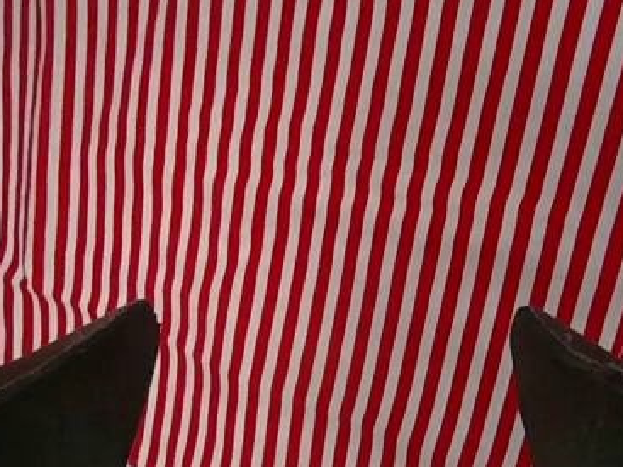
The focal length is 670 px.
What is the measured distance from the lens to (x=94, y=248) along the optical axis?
0.935 ft

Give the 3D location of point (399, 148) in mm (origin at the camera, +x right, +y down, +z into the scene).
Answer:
(29, -28, 216)

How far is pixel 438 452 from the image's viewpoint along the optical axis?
23.2cm

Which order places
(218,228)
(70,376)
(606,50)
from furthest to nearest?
(218,228) → (606,50) → (70,376)

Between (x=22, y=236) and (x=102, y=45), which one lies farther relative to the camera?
(x=22, y=236)

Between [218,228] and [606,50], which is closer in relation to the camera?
[606,50]

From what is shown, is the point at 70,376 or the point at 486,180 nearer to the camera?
the point at 70,376

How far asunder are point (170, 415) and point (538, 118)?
0.634 ft

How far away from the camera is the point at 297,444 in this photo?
0.849ft

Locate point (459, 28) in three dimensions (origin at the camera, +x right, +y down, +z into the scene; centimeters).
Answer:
(4.5, -6.2, 20.0)

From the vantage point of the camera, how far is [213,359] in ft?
0.879

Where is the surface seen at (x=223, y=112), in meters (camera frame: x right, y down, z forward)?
(-0.031, -0.043, 0.243)

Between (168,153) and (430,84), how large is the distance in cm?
10.5

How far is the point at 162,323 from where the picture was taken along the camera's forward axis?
0.911ft

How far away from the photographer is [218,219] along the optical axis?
25.3cm

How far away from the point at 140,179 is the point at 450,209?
0.409 feet

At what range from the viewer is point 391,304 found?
0.751 feet

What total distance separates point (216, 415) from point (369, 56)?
155 millimetres

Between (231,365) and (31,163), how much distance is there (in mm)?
122

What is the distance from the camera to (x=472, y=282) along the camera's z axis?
214 millimetres

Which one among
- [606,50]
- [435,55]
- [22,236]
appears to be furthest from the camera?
[22,236]

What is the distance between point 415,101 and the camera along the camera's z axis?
0.211 meters

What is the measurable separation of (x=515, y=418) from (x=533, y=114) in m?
0.100
